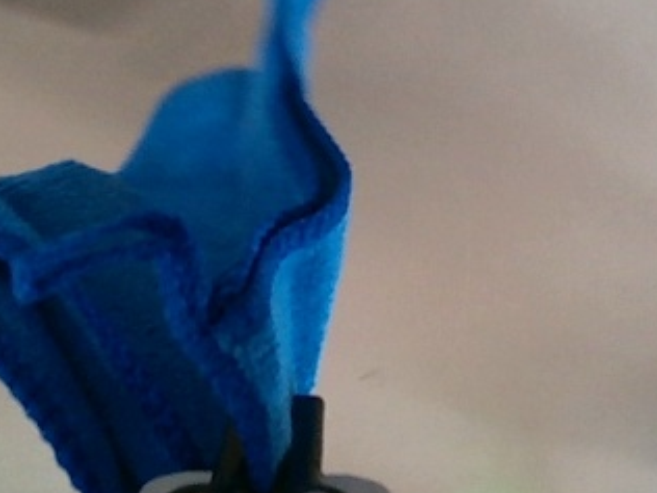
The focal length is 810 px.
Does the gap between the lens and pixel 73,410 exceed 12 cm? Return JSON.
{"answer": true}
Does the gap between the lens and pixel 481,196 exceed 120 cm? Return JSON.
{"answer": false}
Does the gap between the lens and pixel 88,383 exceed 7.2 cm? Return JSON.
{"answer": true}
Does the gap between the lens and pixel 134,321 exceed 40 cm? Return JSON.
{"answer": false}
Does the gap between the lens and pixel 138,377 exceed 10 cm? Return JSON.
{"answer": true}
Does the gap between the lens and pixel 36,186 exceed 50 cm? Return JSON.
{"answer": false}
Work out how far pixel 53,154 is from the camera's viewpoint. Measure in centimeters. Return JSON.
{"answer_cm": 49.0}
